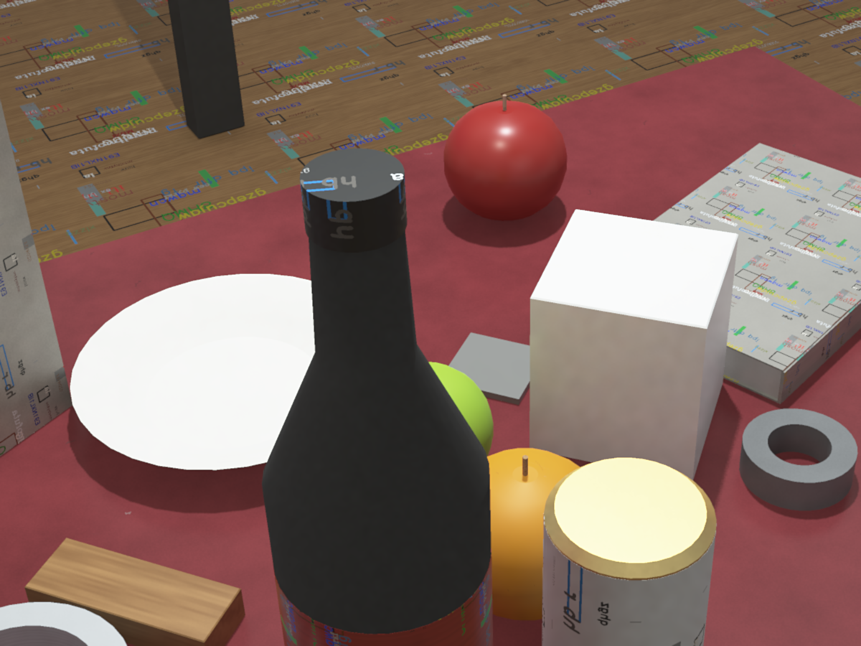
Tell me the distance between the camera and the block at pixel (139, 596). A rough figure will do.

67 centimeters

How far from the camera would you say the plate at pixel (199, 371) is? A rough figure will do.

83 centimeters

In terms of distance to the camera, which is greater: pixel (341, 604) or the tile at pixel (495, 367)?

the tile at pixel (495, 367)

From the camera, how far is pixel (209, 346)? A rough figure will do.

85 centimeters

Please tell me the depth of pixel (795, 438) as seen from the camera. A rough figure will do.

75 centimeters

